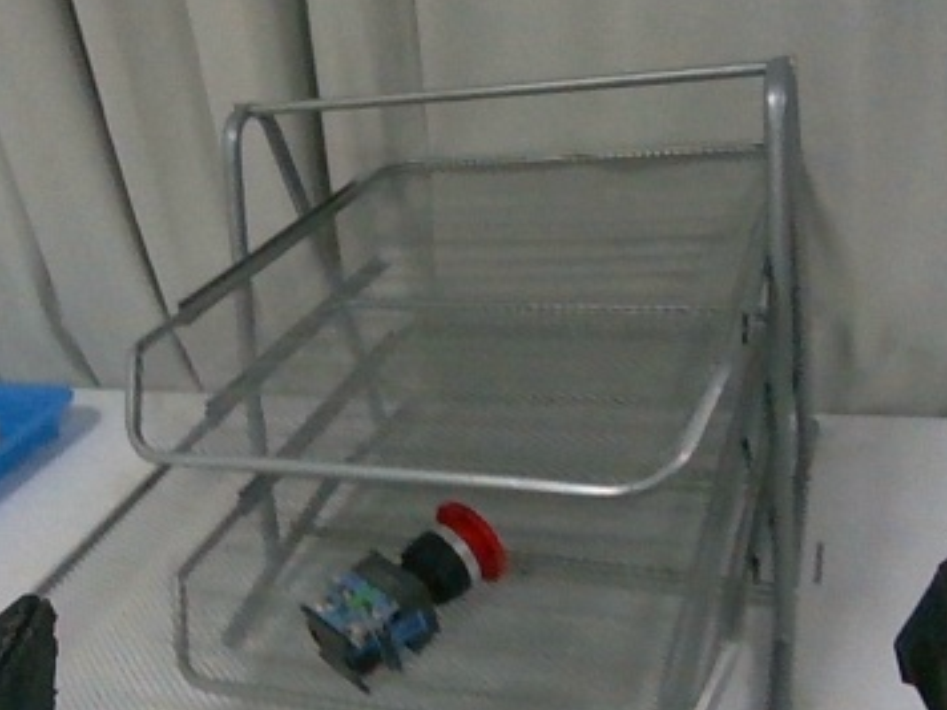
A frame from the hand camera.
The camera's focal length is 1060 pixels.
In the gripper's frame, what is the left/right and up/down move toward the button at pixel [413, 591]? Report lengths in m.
right: 0.016, down: 0.282
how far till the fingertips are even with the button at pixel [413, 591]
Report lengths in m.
0.312
